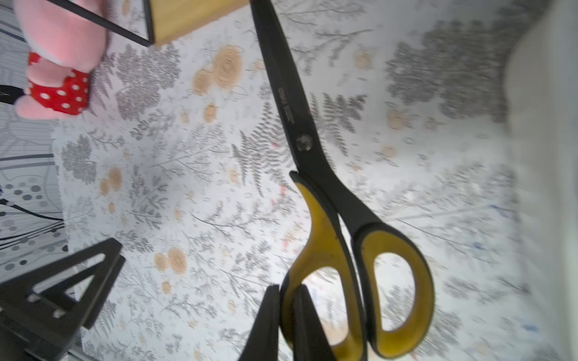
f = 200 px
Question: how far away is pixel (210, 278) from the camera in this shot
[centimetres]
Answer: about 28.3 cm

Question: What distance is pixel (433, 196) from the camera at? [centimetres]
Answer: about 17.1 cm

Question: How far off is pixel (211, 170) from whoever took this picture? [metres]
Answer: about 0.266 m

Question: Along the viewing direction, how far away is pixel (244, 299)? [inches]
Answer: about 10.3 in

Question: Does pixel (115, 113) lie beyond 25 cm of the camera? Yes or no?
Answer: yes

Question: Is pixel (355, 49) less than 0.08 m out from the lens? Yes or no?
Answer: no

